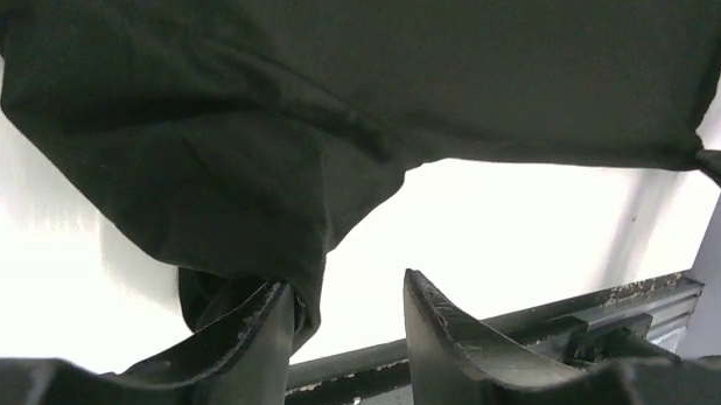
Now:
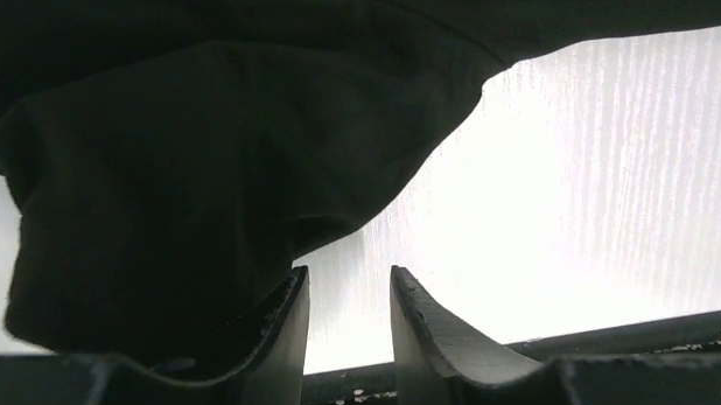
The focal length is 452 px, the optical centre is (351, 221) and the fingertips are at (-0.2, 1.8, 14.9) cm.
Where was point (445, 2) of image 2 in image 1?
[396, 123]
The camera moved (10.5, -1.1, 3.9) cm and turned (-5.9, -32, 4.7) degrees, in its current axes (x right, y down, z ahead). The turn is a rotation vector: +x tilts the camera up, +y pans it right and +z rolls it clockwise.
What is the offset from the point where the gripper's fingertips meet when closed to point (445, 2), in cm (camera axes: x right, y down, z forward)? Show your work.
In image 1: (396, 123)
Lens distortion: small
With the camera's turn undone = (396, 123) rotated by (5.9, 32, -4.7) degrees = (693, 23)
Shift in x = 693 - 445 = 248 px
Pixels from centre = 693 - 351 = 342 px
Depth = (focal length × move right - pixels from centre × move ahead) / shift = (452 × 10.5 - 342 × 3.9) / 248 = (4746 - 1333.8) / 248 = 3412.2 / 248 = 13.8 cm
Right of the camera = (x - centre x) × depth / focal length = (445 - 351) × 13.8 / 452 = 2.9 cm
Down from the camera = (y - centre y) × depth / focal length = (2 - 221) × 13.8 / 452 = -6.7 cm
From the fingertips = (right, down, depth) - fingertips = (2.9, -6.7, 13.8) - (-0.2, 1.8, 14.9) = (3.1, -8.5, -1.1) cm
Is that point where the fingertips would close? no
